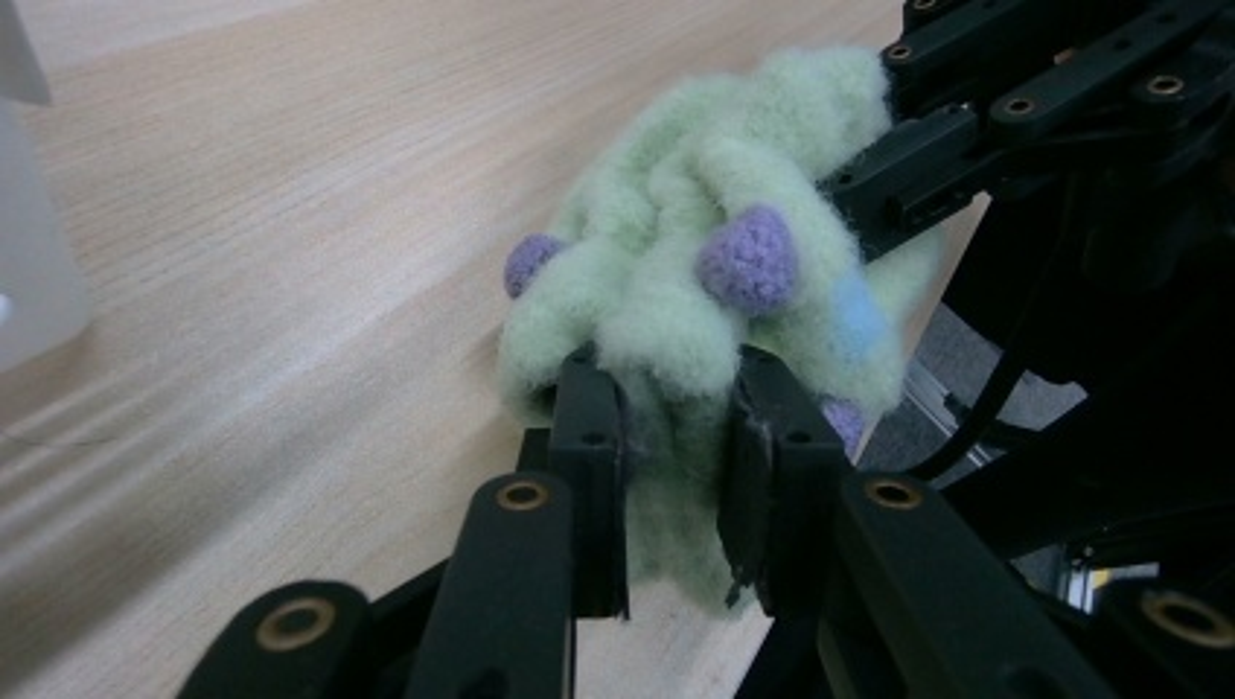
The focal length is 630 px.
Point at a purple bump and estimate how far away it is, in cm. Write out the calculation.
Position in the image: (747, 257)
Opposite edges: (726, 226), (778, 307)
Apparent size = √((778 − 726)² + (307 − 226)²) = 96 px
Real size ≈ 1.4 cm
Distance from the camera = focal length × real size ÷ apparent size = 630 × 1.4 ÷ 96 = 9.2 cm
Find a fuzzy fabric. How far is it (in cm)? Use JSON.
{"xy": [697, 257], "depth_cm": 9.2}
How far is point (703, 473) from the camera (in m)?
0.091
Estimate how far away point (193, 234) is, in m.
0.125
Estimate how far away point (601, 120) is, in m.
0.195
